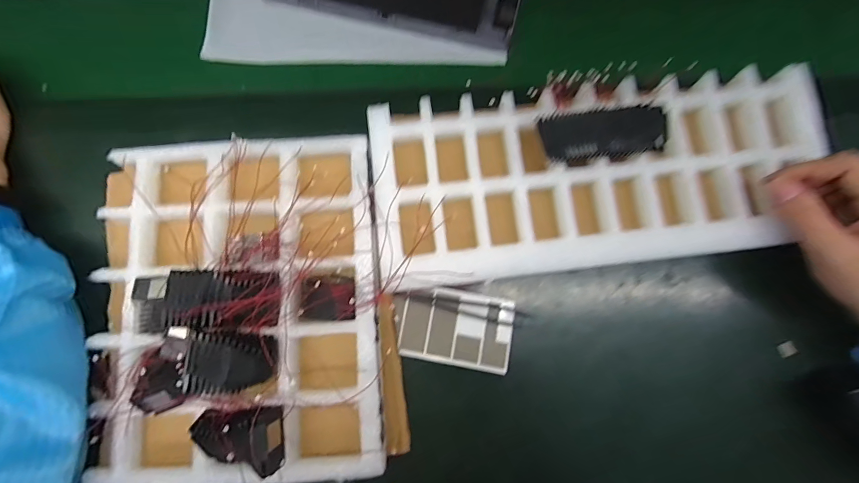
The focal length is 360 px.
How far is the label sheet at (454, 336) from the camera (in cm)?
29.6
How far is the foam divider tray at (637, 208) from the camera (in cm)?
30.3
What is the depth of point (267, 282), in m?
0.251
